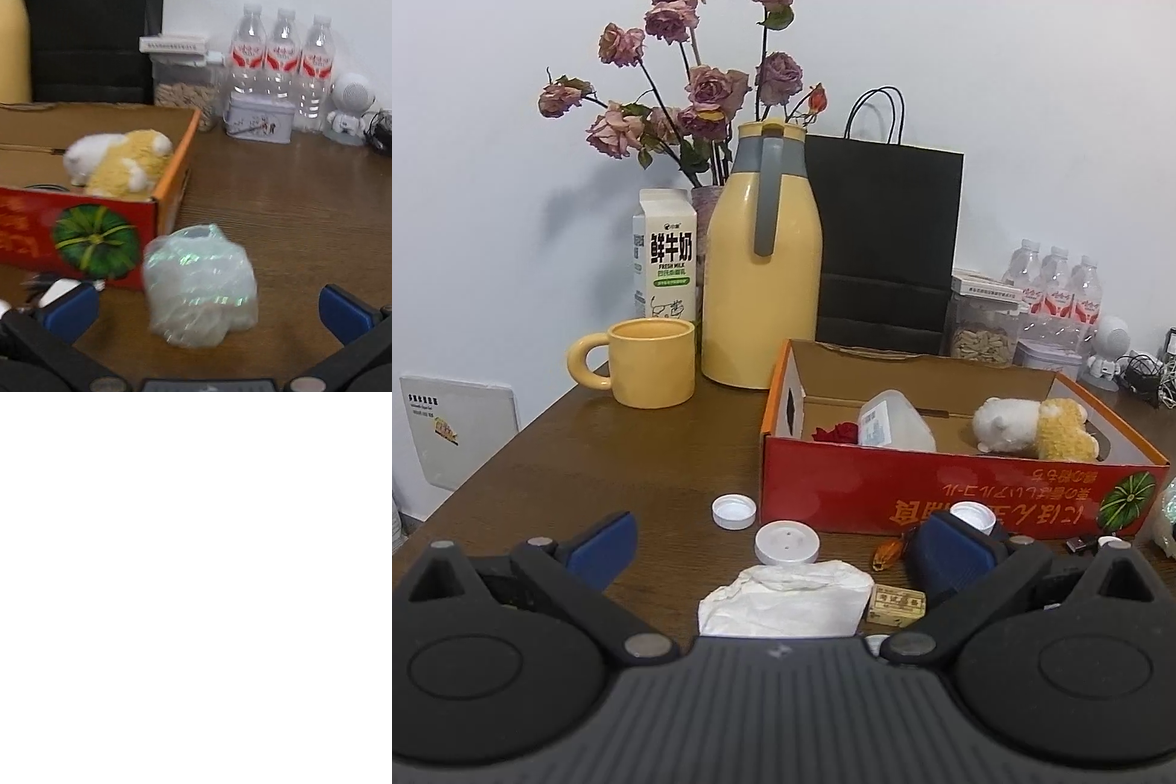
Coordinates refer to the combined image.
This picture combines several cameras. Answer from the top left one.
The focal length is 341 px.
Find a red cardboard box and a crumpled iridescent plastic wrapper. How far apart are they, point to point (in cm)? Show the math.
Red cardboard box: at (8, 229), depth ~ 19.9 cm
Crumpled iridescent plastic wrapper: at (200, 283), depth ~ 16.3 cm
Difference in the image plane ~ 13.2 cm
Depth difference = 19.9 - 16.3 = 3.6 cm
Distance = sqrt(difference in the image plane**2 + depth difference**2) = sqrt(13.2**2 + 3.6**2) = 13.7 cm
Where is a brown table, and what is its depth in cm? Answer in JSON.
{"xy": [369, 205], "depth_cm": 36.5}
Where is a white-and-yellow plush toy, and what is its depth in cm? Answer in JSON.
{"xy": [117, 162], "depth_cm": 26.6}
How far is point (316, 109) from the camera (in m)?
0.583
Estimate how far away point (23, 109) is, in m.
0.382
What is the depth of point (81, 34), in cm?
48.8
